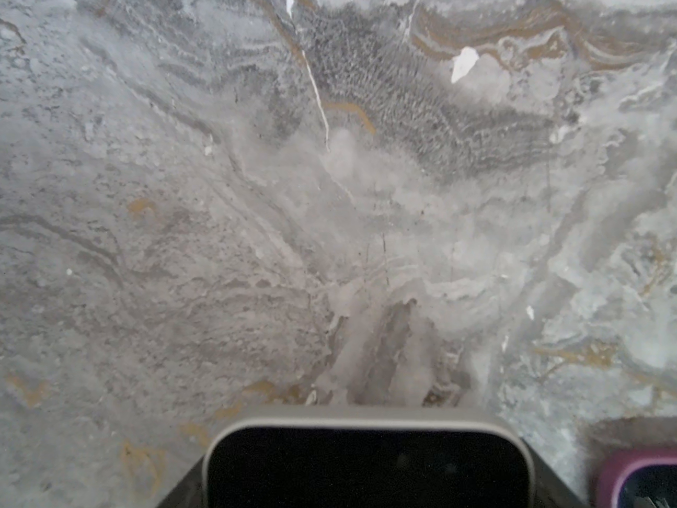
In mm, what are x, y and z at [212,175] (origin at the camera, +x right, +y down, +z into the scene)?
(-41, -24, 119)

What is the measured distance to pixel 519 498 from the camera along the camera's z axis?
0.070 metres

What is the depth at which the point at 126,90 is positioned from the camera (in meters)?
0.125

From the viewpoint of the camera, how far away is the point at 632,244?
104 mm

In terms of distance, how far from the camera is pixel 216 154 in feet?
0.393

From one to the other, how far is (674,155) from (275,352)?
0.141 metres

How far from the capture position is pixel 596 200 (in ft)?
0.351

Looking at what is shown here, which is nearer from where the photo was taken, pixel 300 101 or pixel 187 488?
pixel 187 488

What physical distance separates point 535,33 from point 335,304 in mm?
108

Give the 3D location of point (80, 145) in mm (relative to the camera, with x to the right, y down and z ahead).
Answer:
(-85, -33, 124)

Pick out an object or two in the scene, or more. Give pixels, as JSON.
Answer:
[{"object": "cream-rimmed phone", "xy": [368, 506]}]

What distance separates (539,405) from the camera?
0.102 metres

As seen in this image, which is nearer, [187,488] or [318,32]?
[187,488]

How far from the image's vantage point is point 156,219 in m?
0.119

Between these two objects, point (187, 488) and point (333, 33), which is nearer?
point (187, 488)

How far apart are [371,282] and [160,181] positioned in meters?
0.075

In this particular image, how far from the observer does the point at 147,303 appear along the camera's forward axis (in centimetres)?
11.6

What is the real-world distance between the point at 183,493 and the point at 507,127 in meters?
0.129
